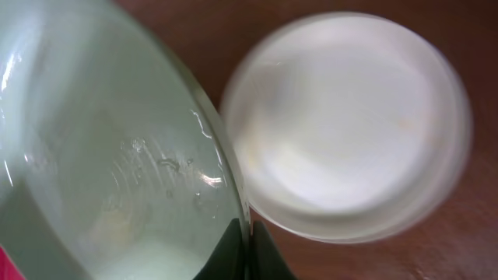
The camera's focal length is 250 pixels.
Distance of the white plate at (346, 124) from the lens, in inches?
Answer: 8.6 inches
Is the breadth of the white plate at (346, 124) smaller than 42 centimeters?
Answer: yes
